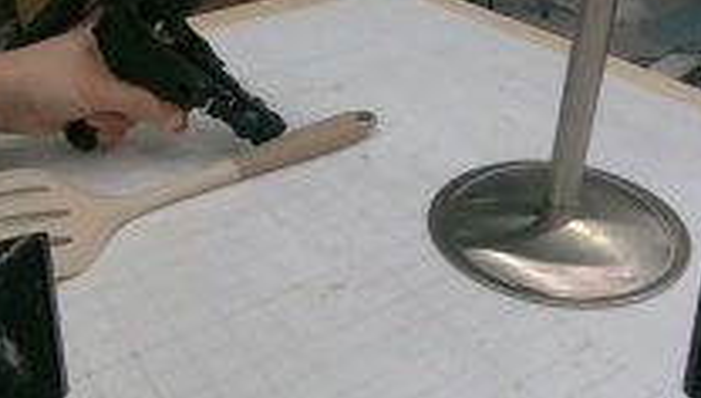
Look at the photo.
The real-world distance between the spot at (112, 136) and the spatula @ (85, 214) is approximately 2.6 inches.
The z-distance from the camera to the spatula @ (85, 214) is 18.1 inches.
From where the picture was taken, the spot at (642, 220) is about 17.2 inches away.
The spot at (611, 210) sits 17.5 inches from the camera.
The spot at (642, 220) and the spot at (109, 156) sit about 14.1 inches from each other.
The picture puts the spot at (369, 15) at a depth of 30.4 inches.
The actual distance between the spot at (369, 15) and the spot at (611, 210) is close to 16.0 inches.
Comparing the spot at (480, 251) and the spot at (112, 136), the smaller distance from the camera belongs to the spot at (480, 251).
